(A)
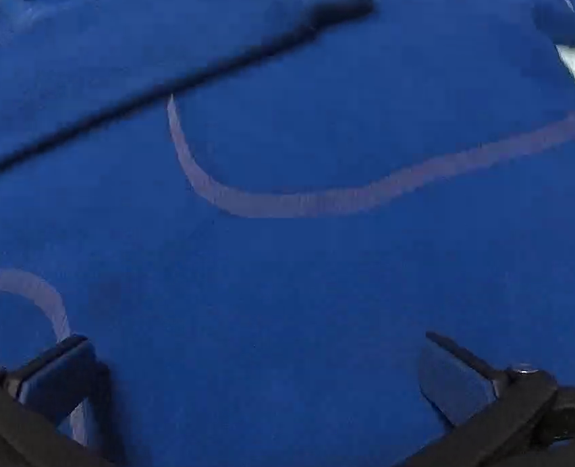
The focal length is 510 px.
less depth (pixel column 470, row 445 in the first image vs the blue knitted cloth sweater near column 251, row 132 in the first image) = pixel column 470, row 445 in the first image
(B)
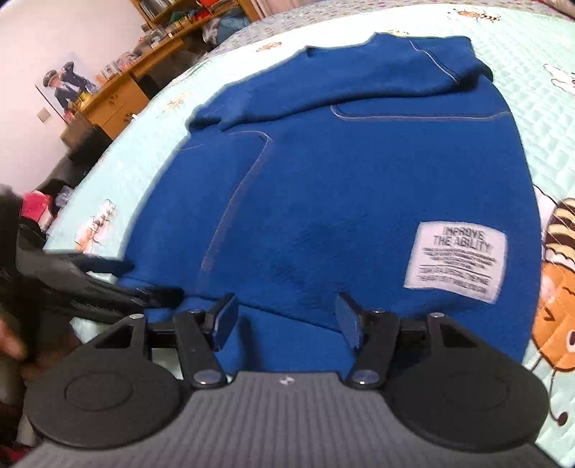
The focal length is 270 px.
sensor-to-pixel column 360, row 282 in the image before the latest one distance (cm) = 16
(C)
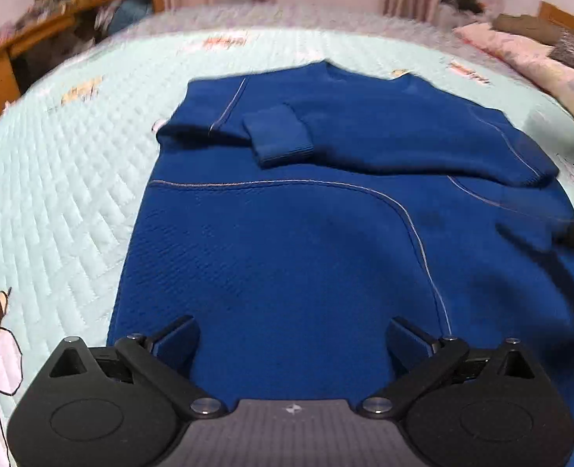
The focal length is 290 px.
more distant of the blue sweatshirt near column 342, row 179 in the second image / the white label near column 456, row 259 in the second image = blue sweatshirt
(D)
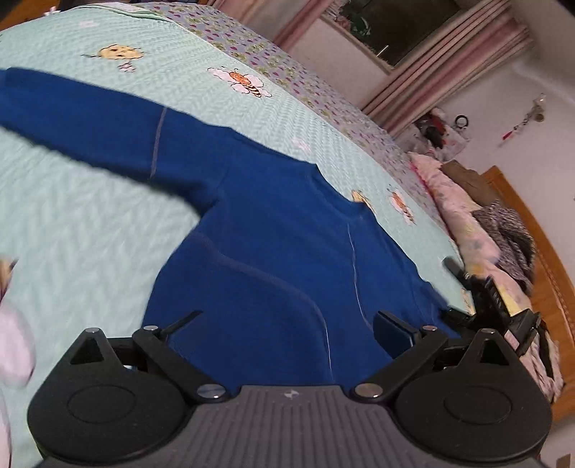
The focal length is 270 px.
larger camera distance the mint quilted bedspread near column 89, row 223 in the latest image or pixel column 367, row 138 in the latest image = pixel column 367, row 138 in the latest image
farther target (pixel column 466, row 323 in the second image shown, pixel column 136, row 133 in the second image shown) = pixel column 136, row 133 in the second image shown
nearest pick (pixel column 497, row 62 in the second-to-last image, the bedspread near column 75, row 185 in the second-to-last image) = bedspread near column 75, row 185 in the second-to-last image
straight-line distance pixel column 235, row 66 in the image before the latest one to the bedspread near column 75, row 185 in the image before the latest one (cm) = 31
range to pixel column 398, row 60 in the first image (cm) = 22
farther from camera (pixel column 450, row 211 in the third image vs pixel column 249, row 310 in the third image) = pixel column 450, row 211 in the third image
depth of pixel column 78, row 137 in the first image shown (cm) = 21
